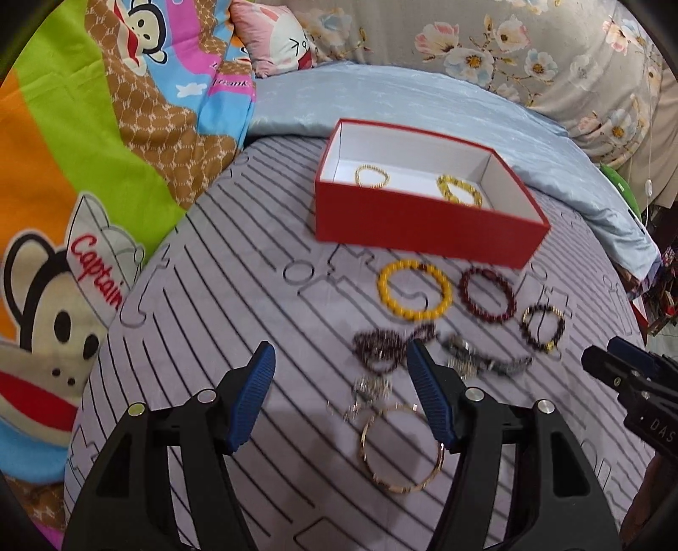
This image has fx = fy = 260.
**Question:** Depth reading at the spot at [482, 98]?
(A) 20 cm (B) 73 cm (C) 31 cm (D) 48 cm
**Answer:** (B)

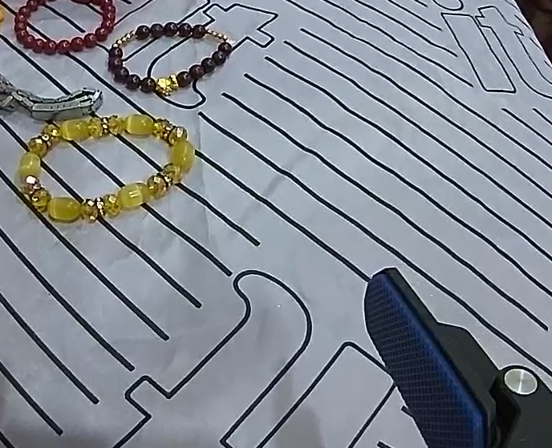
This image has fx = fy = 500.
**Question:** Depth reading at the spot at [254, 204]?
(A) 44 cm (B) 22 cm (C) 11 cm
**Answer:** (B)

